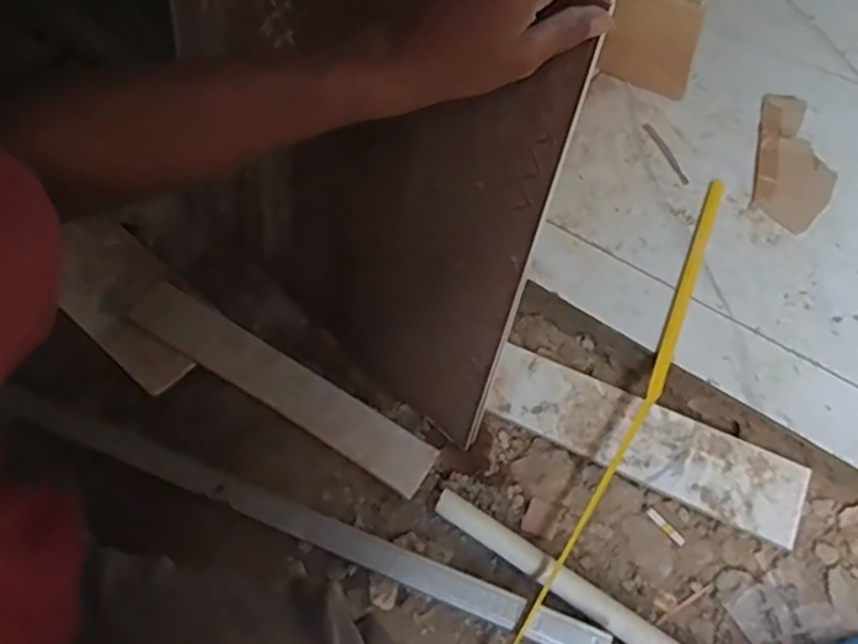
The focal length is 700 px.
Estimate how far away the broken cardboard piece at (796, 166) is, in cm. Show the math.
Edge pixels: (802, 101), (789, 232)
True span: about 17.2 cm
Span in the image = sqrt((802 - 789)^2 + (232 - 101)^2) = 132 px
Depth = focal length * true span / span in the image = 700 * 17.2 / 132 = 91.2 cm
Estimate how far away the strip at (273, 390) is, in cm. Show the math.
Edge pixels: (143, 296), (427, 477)
True span: about 37.4 cm
Span in the image = sqrt((427 - 143)^2 + (477 - 296)^2) = 337 px
Depth = focal length * true span / span in the image = 700 * 37.4 / 337 = 77.7 cm
